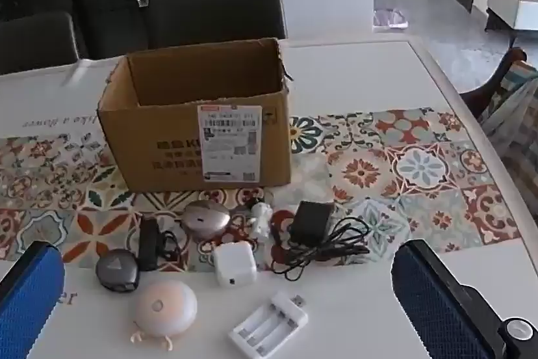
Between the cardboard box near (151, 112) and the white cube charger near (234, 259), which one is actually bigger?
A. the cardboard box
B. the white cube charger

A

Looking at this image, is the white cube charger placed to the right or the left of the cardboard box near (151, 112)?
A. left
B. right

B

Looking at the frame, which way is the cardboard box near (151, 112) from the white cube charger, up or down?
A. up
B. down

A

